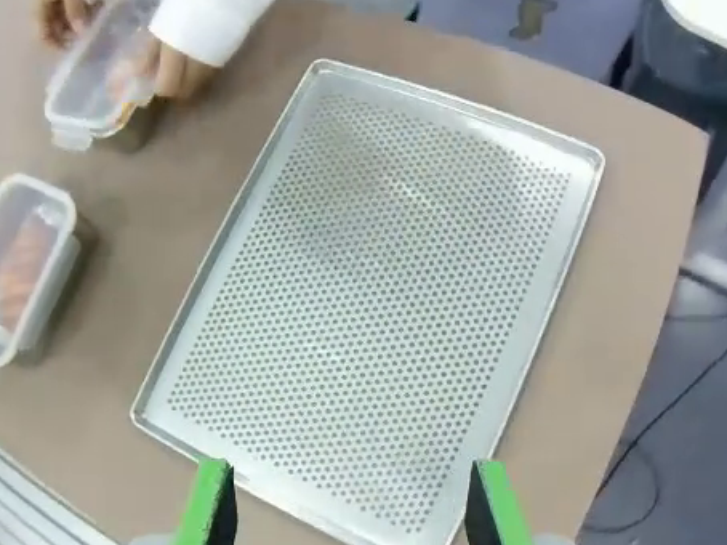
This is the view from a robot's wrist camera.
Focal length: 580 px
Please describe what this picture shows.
A perforated metal tray lies on a brown table between the green-tipped fingers of a gripper and a person's hands holding a clear plastic container, with another such container nearby.
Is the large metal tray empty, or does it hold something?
It is empty.
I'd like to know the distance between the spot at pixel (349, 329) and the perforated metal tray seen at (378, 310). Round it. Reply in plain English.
3 centimeters
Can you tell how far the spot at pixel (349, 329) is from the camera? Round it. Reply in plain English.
Approximately 50 centimeters.
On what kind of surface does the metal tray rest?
A brown tabletop
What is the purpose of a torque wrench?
A torque wrench is used to tighten a fastener to a specified torque.
